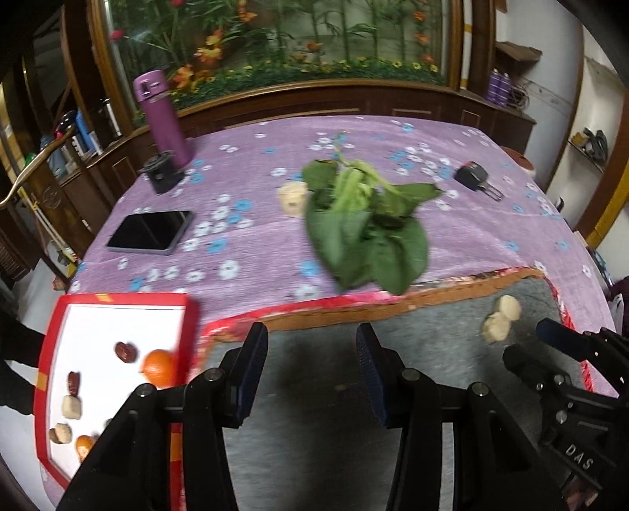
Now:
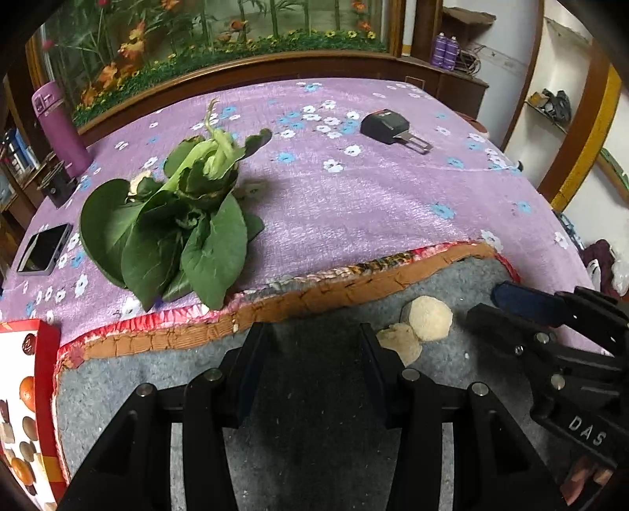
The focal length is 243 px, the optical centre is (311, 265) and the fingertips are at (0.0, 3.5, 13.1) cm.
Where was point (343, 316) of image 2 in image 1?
[468, 304]
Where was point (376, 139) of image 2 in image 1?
[466, 185]
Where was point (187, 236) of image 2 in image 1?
[369, 242]
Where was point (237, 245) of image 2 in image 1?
[420, 254]
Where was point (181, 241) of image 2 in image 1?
[364, 246]
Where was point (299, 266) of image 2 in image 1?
[441, 273]
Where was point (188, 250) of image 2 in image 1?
[375, 252]
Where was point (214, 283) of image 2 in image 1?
[397, 277]
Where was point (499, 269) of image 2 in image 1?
[546, 285]
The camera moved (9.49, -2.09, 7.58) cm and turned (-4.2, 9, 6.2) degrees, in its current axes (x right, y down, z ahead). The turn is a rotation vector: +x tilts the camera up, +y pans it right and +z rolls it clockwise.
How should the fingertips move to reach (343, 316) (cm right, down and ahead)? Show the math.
Match in image 1: (468, 304)
Lens distortion: too large to triangulate
Depth by eye ≈ 12.7 cm
Right of the camera = (x − centre x) × depth / focal length = (343 − 311) × 12.7 / 243 = 1.7 cm
Down from the camera = (y − centre y) × depth / focal length = (316 − 265) × 12.7 / 243 = 2.7 cm
Offset = (right, down, depth) − fingertips = (1.7, 2.7, 12.7) − (0.0, 3.5, 13.1) = (1.7, -0.8, -0.4) cm
Between the fingers? yes
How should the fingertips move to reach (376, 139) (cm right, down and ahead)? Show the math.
Match in image 1: (466, 185)
Lens distortion: too large to triangulate
Depth by eye ≈ 24.3 cm
Right of the camera ≈ 7.4 cm
Down from the camera ≈ -14.4 cm
Offset = (right, down, depth) − fingertips = (7.4, -14.4, 24.3) − (0.0, 3.5, 13.1) = (7.4, -17.9, 11.2) cm
Between the fingers? no
